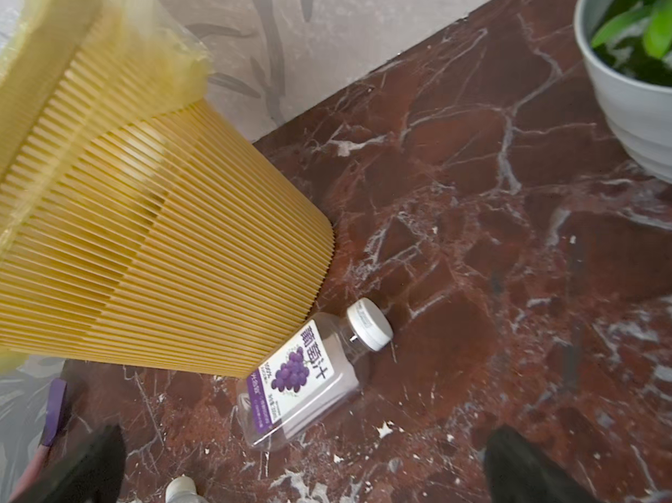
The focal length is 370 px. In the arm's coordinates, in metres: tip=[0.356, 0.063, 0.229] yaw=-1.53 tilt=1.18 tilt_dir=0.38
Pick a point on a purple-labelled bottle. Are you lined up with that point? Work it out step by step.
Purple-labelled bottle: at (302, 382)
Spot straight below the gripper: (508, 472)
Offset right in the picture ≈ -0.135 m
Offset up in the picture ≈ 0.066 m
Picture right, in the arm's axes = (cos(yaw), sin(yaw)) = (cos(-1.53), sin(-1.53)) = (0.041, -0.999)
Picture up, in the arm's axes = (-sin(yaw), cos(yaw)) = (0.999, 0.041)
Move = offset right · picture right + offset up · picture up = -0.135 · (0.041, -0.999) + 0.066 · (0.999, 0.041) = (0.060, 0.138) m
New position = tip + move = (0.356, 0.063) + (0.060, 0.138) = (0.416, 0.201) m
Distance to move = √(0.060² + 0.138²) = 0.150 m
Lined up (within 0.02 m)? 0.150 ≥ 0.02, so no
